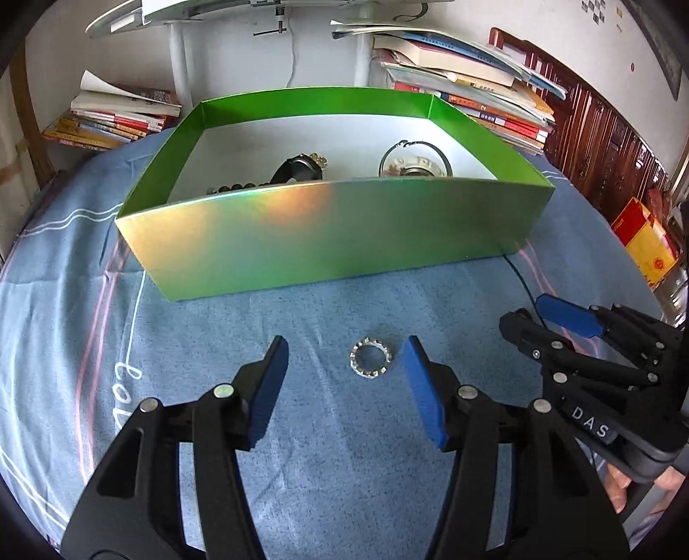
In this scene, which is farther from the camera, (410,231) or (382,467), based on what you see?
(410,231)

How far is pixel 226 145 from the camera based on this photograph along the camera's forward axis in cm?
24.9

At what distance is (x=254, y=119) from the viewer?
0.242 metres

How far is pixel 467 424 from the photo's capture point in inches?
2.39

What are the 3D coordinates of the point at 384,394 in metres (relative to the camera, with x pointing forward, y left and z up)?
(0.126, -0.021, -0.063)

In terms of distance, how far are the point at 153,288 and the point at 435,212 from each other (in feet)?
0.629

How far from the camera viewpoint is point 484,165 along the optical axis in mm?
215

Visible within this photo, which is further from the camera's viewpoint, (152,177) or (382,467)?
(152,177)

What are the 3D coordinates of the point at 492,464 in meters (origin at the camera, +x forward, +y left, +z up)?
(0.044, -0.036, -0.046)

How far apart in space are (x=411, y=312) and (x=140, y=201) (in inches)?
6.86

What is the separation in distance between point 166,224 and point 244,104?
7.92 inches

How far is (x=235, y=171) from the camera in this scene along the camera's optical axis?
24.0cm

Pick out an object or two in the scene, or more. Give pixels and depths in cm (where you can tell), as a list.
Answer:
- brooch (414, 162): 19.5 cm
- silver ring (370, 358)
- green box (327, 233): 13.2 cm
- white stand post (181, 65)

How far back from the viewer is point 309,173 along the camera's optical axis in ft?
0.660

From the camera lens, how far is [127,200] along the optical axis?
9.8 centimetres

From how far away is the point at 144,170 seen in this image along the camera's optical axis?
11.6 centimetres

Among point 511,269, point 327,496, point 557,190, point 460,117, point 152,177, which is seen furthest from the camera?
point 557,190

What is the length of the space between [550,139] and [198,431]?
98.1cm
